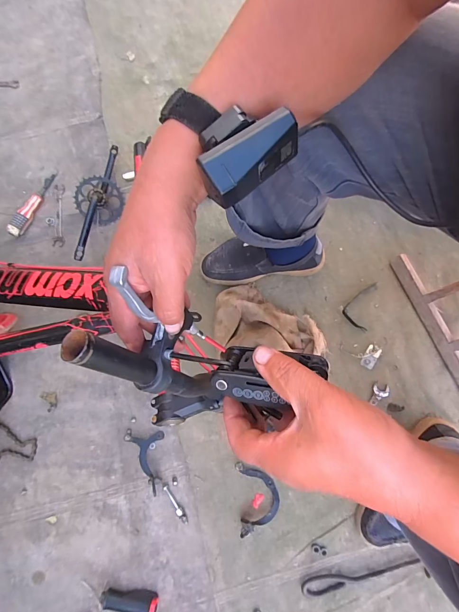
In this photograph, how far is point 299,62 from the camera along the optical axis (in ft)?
0.701

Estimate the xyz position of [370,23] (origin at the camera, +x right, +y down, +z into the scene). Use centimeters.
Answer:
(9.0, -18.0, 20.6)

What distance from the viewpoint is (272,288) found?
28.38 inches

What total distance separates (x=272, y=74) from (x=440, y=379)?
2.237 feet

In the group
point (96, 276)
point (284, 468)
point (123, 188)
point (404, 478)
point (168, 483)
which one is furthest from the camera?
point (123, 188)

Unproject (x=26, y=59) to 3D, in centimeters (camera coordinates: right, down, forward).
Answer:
(-54.5, -66.2, 86.9)

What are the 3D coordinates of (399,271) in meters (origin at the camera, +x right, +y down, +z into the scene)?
(0.377, -0.078, 0.720)

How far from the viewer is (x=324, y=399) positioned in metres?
0.202

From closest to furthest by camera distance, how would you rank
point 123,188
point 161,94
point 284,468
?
point 284,468
point 123,188
point 161,94

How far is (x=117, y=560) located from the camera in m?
0.620

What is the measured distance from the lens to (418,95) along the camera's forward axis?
0.898 feet

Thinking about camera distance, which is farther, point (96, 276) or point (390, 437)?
point (96, 276)

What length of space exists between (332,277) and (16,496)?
2.595ft

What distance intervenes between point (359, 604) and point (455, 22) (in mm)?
854

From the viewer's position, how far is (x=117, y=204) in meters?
0.773

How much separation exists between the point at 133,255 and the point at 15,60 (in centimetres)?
102.8

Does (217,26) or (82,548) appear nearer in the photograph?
(82,548)

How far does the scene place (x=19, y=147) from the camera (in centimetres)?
82.2

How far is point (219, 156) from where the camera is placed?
20.4cm

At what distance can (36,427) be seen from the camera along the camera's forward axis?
67.1 cm

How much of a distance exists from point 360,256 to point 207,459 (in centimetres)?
54.5

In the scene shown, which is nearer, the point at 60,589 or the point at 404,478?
the point at 404,478

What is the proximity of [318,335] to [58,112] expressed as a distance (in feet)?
2.867
